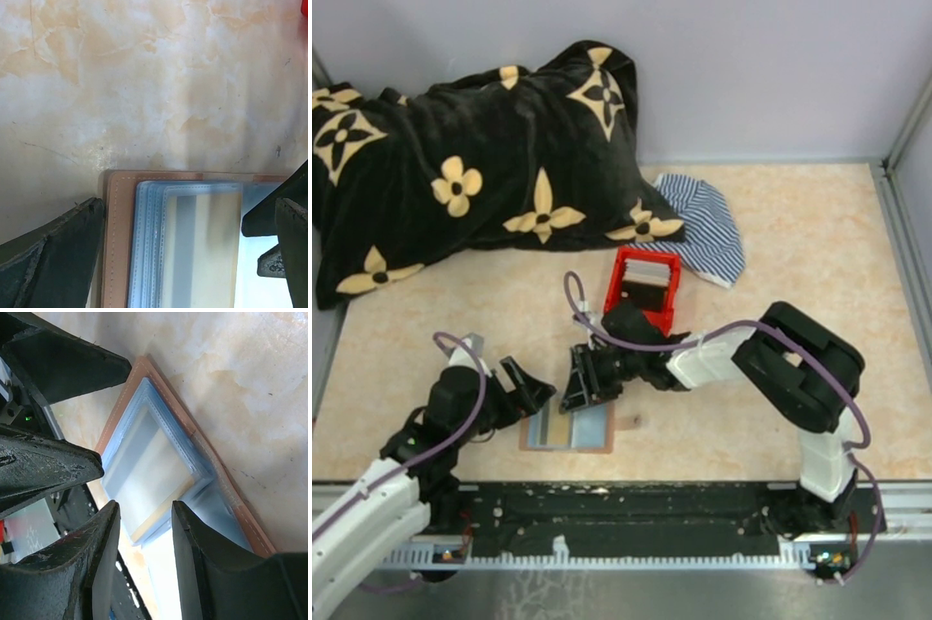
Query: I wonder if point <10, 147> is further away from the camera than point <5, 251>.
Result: Yes
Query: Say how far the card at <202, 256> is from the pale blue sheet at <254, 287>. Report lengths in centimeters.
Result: 7.1
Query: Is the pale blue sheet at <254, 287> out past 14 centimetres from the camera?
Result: Yes
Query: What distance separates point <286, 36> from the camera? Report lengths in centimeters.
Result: 22.6
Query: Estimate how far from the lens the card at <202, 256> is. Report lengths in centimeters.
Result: 17.8
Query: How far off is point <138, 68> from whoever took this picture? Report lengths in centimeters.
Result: 16.4
